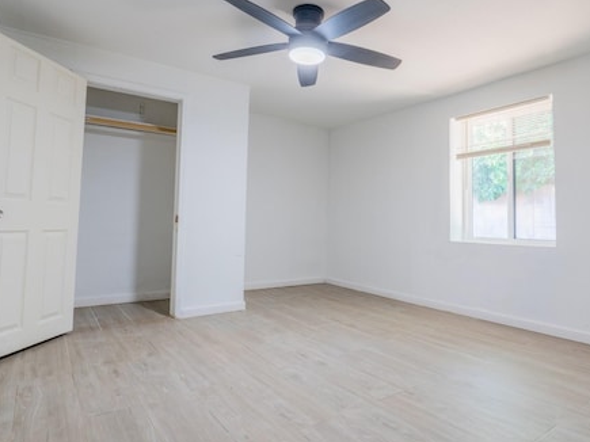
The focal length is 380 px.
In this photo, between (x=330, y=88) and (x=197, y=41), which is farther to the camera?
(x=330, y=88)

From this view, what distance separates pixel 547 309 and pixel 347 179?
10.1ft

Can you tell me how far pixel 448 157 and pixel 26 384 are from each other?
4.06 metres

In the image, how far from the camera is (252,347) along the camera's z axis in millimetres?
2943

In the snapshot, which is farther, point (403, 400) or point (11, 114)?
point (11, 114)

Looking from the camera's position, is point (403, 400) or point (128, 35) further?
point (128, 35)

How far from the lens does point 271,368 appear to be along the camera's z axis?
2.55 metres

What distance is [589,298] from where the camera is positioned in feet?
9.79

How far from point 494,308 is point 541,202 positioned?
1.12 m

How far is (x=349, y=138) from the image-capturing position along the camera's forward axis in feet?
18.3

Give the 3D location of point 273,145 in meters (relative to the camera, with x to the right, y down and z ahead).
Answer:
(-0.30, -1.11, 5.46)

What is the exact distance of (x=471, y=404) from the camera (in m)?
2.04

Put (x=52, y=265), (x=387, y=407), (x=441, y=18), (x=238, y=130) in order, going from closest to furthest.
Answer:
(x=387, y=407) < (x=441, y=18) < (x=52, y=265) < (x=238, y=130)

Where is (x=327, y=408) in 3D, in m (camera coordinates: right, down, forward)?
(0.18, 0.97, 2.01)

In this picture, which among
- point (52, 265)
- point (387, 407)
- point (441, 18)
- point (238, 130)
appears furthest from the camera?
point (238, 130)

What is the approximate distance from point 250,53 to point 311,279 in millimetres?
3902

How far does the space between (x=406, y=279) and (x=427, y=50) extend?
8.89ft

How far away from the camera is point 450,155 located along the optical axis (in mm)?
4088

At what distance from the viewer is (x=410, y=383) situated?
7.57 feet

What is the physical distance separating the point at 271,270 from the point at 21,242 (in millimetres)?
3224

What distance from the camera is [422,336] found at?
321cm

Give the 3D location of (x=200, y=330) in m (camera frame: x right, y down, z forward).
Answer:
(-0.81, 0.93, 3.38)

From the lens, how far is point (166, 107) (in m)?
4.76
